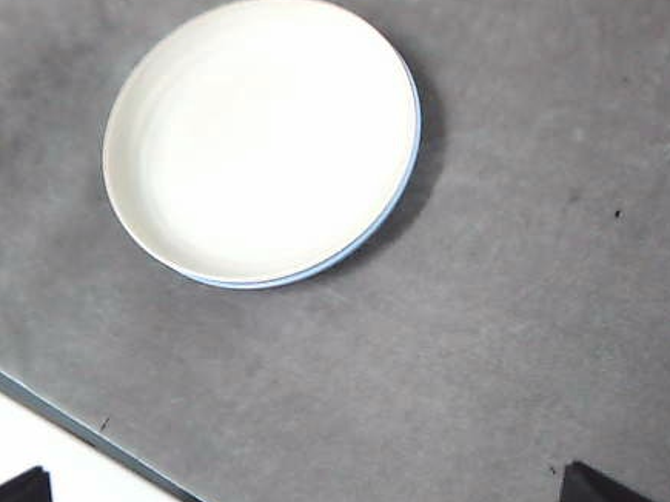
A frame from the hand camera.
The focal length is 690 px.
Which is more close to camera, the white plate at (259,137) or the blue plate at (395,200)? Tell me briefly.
Closer: the blue plate

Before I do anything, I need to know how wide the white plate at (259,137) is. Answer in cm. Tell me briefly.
The white plate at (259,137): about 20 cm.

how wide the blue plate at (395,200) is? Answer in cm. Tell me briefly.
Somewhere near 20 cm.

